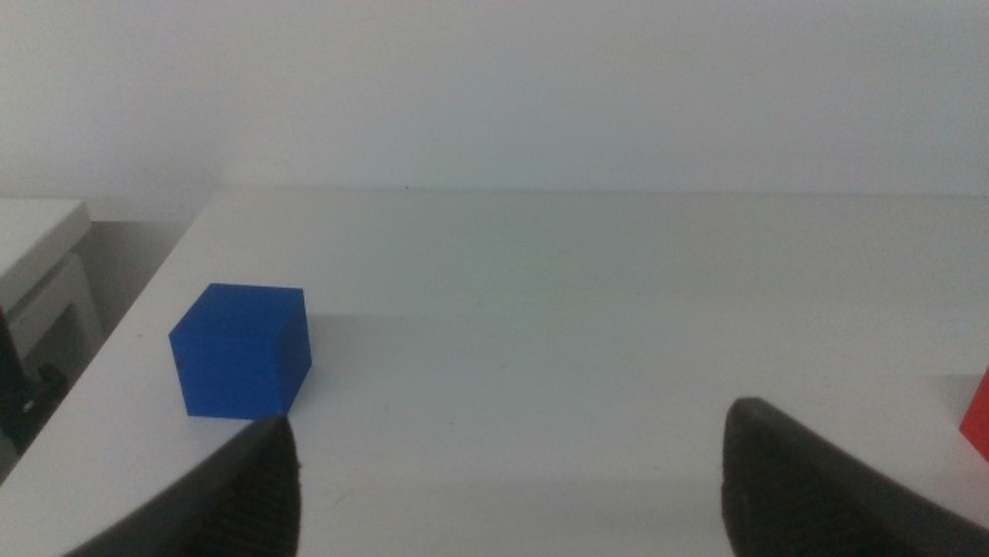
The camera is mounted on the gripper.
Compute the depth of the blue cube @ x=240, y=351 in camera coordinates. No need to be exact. 34 cm
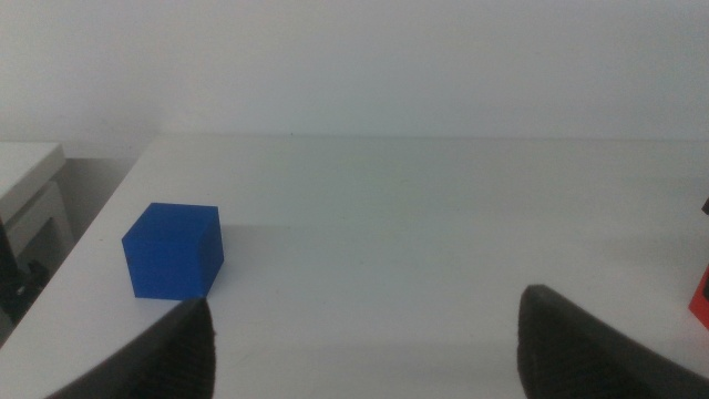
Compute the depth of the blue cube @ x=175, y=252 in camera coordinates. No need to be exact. 34 cm
